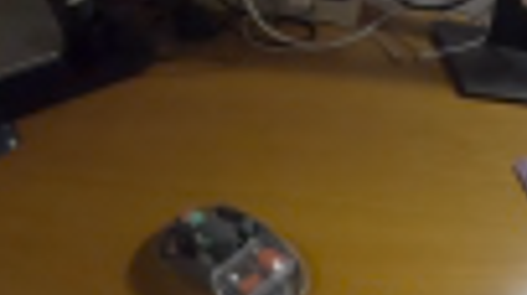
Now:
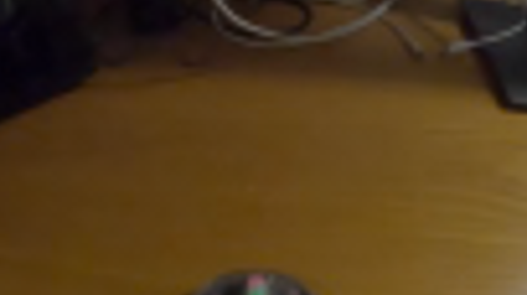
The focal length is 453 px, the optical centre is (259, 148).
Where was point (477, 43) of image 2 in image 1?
[444, 53]
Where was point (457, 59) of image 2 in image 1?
[427, 63]
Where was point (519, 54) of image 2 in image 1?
[479, 62]
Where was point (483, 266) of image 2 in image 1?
[441, 188]
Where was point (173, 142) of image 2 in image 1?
[219, 110]
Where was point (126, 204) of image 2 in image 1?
[189, 146]
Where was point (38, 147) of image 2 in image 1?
[115, 112]
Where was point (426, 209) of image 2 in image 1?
[400, 154]
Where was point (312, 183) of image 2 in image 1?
[320, 136]
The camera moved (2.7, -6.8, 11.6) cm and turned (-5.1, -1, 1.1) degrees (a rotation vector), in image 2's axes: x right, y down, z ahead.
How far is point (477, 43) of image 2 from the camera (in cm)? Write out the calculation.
In image 1: (444, 53)
Lens distortion: too large to triangulate
Depth by eye ≈ 38.3 cm
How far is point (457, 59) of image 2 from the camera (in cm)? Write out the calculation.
In image 1: (427, 63)
Lens distortion: too large to triangulate
Depth by eye ≈ 37.9 cm
